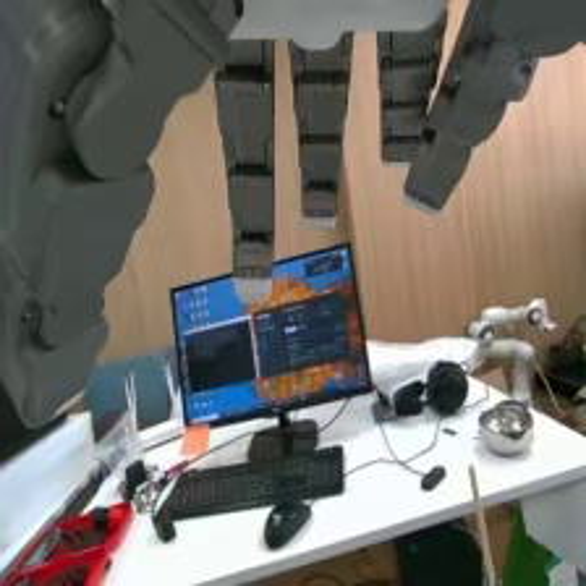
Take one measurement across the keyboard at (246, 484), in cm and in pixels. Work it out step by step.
True size ≈ 42.7 cm
Opposite edges: (167, 498), (343, 469)
Apparent size = √((343 - 167)² + (498 - 469)²) = 178 px
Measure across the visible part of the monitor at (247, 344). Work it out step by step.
True size ≈ 52.5 cm
Opposite edges: (179, 362), (359, 317)
Apparent size = √((359 - 179)² + (362 - 317)²) = 186 px
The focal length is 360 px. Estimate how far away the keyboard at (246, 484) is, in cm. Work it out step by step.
Depth = focal length × true size / apparent size = 360 × 42.7 / 178 = 86.4 cm
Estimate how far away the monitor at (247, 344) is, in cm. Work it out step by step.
Depth = focal length × true size / apparent size = 360 × 52.5 / 186 = 101.6 cm
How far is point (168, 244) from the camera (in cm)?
254.3
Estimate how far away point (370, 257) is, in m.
2.523
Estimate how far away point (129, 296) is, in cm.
251.8
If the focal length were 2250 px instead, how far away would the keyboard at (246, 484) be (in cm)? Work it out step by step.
Depth = focal length × true size / apparent size = 2250 × 42.7 / 178 = 539.7 cm
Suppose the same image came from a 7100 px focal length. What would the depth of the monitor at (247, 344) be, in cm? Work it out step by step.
Depth = focal length × true size / apparent size = 7100 × 52.5 / 186 = 2004.0 cm
